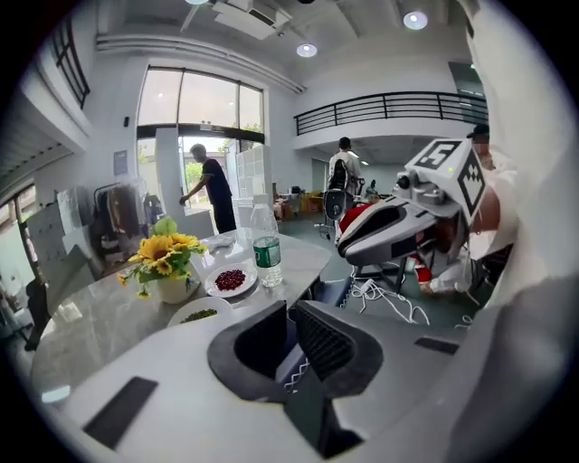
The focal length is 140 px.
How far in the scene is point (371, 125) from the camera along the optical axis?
9.234ft

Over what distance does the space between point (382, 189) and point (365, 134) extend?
314.1 centimetres

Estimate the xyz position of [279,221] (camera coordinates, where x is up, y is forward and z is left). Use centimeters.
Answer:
(29.7, 391.8, 36.7)

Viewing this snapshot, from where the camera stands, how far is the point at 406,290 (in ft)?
3.569

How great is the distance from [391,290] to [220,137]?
15.212 ft

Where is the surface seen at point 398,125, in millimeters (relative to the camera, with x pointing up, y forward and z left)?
(2688, 2389, -2693)

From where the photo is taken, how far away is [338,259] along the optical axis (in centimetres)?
175.5

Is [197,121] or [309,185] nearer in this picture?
[197,121]

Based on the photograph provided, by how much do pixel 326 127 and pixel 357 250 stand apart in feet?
16.132

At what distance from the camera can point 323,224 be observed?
326.3 centimetres

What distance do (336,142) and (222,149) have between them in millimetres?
3434

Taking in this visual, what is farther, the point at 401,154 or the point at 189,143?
the point at 401,154

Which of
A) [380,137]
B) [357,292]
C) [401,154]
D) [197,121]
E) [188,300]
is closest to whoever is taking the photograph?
[188,300]

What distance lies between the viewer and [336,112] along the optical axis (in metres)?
3.328

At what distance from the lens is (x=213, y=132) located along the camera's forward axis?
9.217 feet

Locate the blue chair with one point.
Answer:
[290,371]

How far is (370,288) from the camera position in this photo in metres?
1.190

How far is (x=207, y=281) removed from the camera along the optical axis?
338 millimetres
